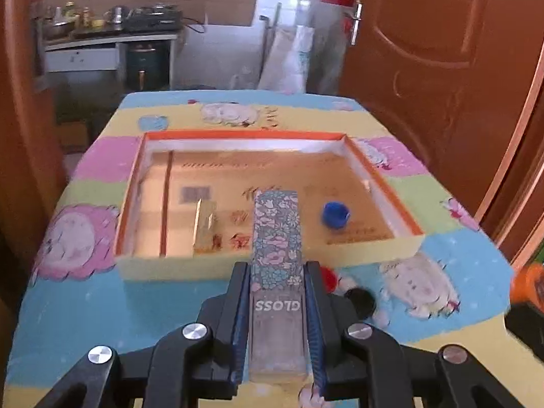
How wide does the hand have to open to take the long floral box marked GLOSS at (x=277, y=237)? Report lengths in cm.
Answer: 1.9 cm
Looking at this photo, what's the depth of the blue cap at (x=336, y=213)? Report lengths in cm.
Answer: 34.1 cm
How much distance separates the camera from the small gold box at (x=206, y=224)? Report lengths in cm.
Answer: 29.0 cm
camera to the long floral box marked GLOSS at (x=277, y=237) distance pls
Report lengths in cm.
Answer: 12.2 cm
